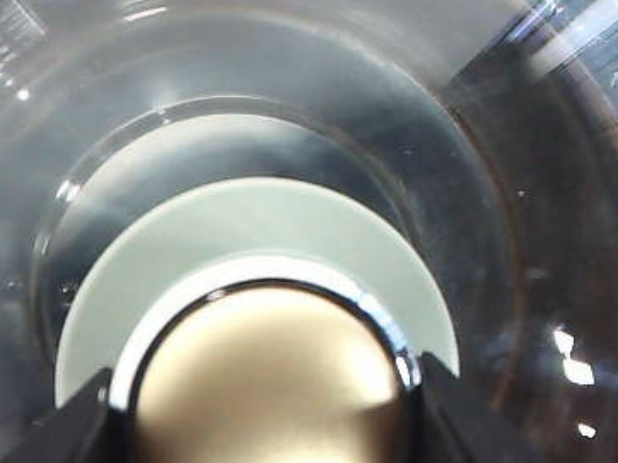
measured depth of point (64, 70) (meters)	0.23
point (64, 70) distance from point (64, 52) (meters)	0.01
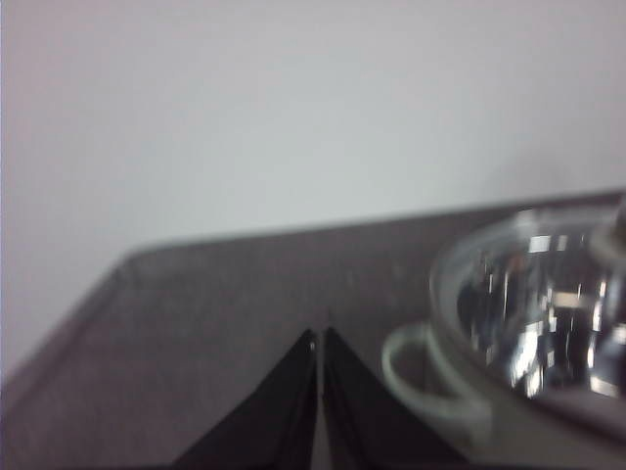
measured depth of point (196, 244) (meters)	0.79
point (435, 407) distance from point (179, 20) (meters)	0.66
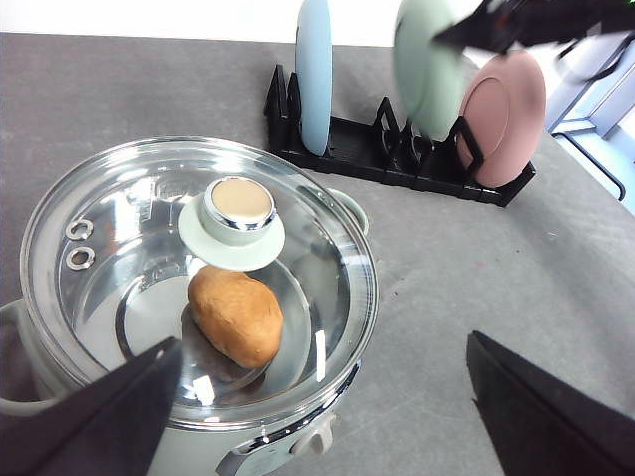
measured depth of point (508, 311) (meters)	0.60
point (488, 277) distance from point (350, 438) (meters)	0.32
